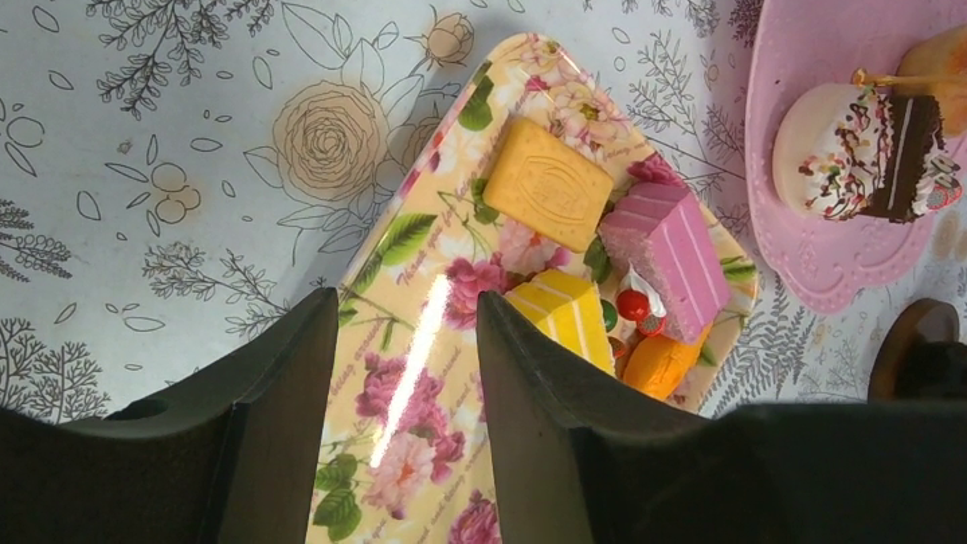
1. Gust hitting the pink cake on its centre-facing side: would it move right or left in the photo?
Right
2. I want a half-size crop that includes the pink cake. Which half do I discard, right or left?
Left
